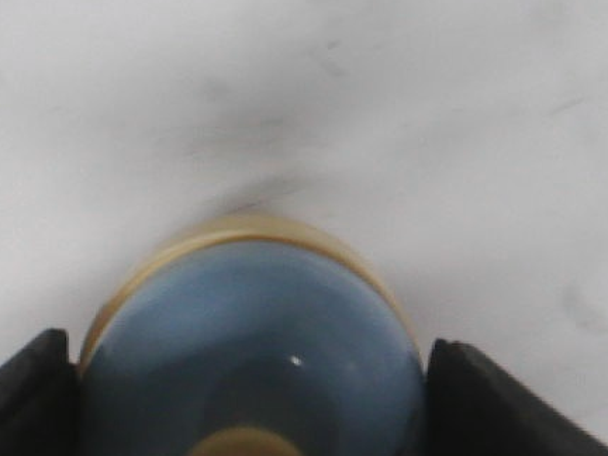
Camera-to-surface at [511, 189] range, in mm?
The camera is separated from the surface at [511, 189] by 186 mm.
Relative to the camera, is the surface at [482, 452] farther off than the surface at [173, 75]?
no
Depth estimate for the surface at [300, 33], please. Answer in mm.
The distance between the lens and the surface at [300, 33] is 180 mm.
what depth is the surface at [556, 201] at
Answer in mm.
From where the picture was taken, the surface at [556, 201] is about 187 mm away.
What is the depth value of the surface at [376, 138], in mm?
The depth of the surface at [376, 138] is 183 mm.
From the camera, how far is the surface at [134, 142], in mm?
The depth of the surface at [134, 142] is 180 mm.
